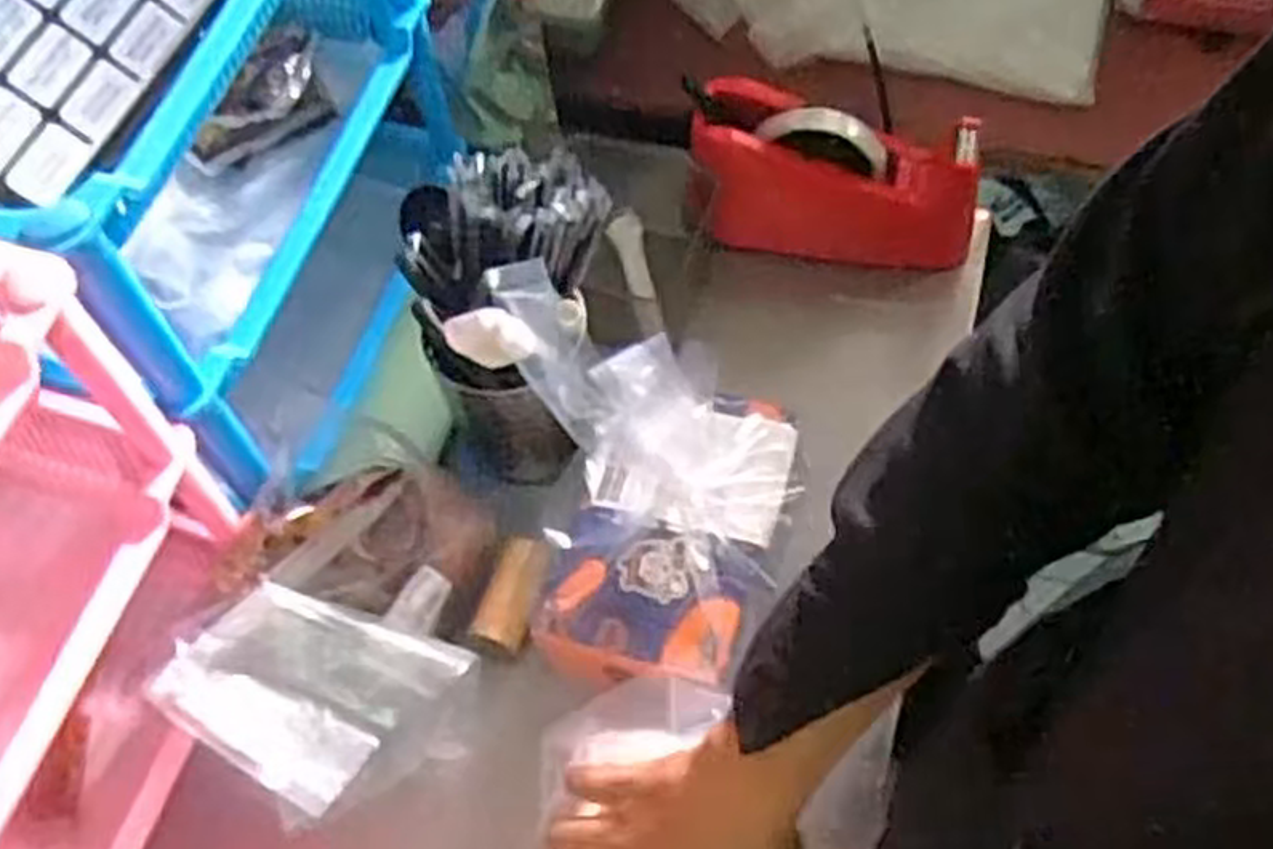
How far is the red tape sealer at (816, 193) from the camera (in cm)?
81.2
